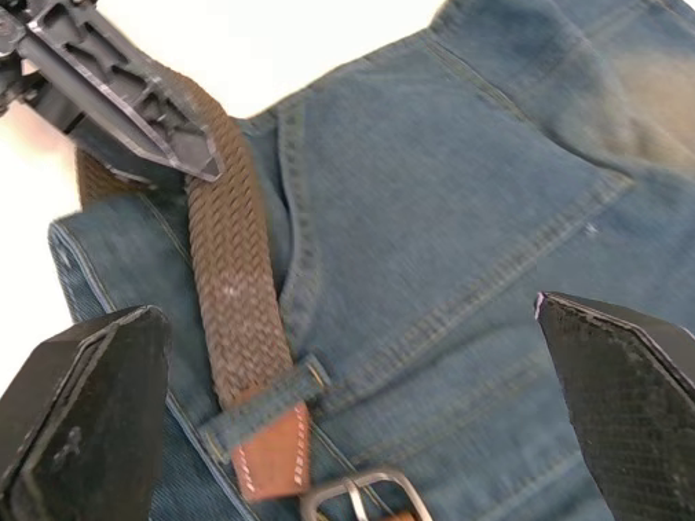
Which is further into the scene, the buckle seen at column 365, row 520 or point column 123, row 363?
buckle seen at column 365, row 520
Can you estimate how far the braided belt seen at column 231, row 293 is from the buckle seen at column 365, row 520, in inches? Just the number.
3.4
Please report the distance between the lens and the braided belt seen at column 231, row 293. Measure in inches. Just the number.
7.5
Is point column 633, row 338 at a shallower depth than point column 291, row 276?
Yes
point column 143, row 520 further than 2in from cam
Yes
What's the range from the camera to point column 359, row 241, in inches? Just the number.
9.5
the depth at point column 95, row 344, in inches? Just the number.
2.8
